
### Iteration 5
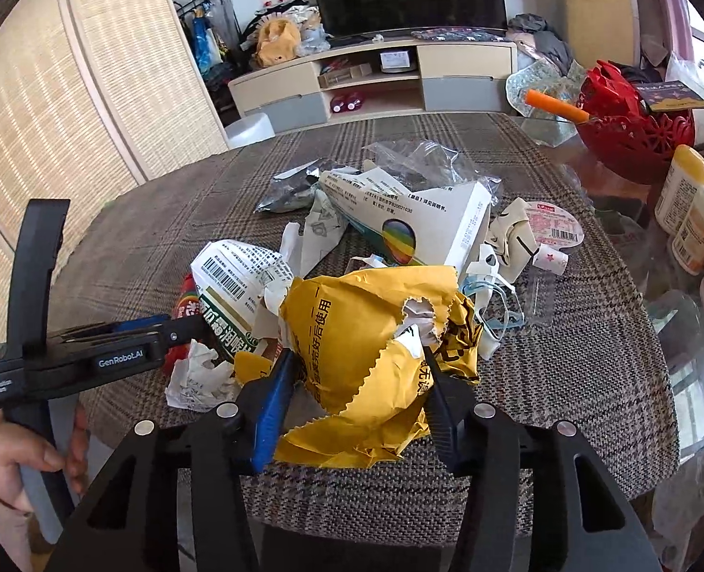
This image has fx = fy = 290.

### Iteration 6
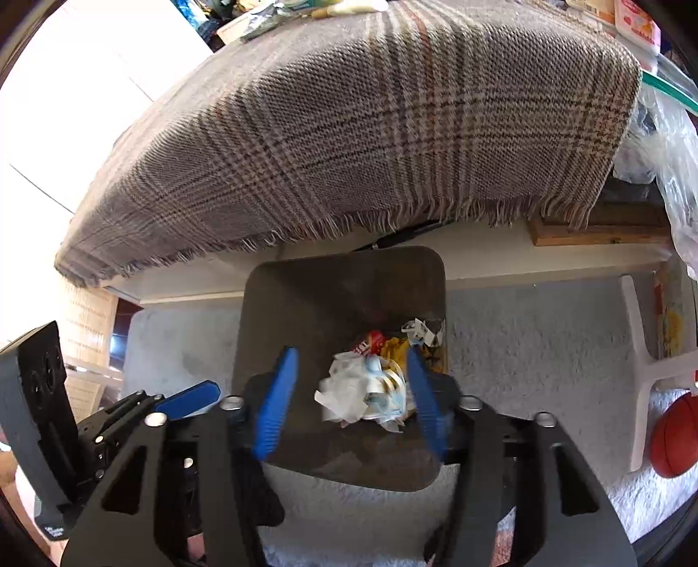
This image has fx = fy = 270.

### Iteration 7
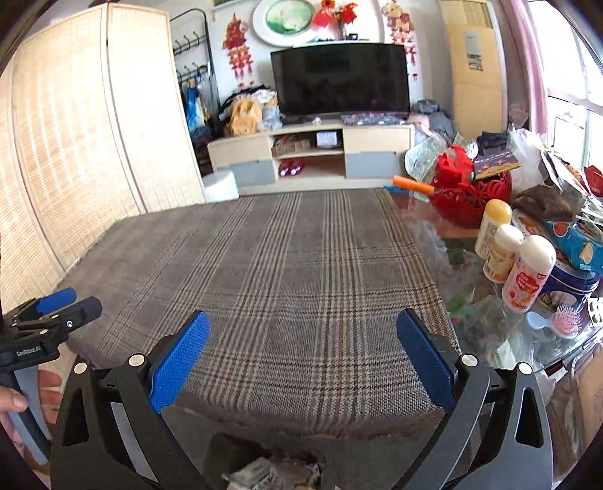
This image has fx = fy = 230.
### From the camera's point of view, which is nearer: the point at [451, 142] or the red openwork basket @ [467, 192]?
red openwork basket @ [467, 192]

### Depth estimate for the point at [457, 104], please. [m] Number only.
1.191

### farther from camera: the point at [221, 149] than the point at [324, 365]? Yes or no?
yes

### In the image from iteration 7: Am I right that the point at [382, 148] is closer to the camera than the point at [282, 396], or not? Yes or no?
no

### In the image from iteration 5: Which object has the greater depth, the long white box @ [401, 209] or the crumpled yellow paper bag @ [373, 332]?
long white box

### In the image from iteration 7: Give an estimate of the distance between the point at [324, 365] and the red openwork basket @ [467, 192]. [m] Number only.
0.360

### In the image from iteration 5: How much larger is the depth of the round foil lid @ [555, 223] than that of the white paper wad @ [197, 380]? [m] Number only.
0.031

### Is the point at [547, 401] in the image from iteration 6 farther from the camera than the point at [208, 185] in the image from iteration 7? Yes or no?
no

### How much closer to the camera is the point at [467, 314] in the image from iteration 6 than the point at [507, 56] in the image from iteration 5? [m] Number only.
0.506

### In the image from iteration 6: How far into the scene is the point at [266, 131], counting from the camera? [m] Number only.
0.140

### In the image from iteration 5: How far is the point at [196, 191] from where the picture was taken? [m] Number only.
0.413

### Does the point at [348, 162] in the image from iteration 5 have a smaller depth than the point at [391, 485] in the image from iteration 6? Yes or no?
no

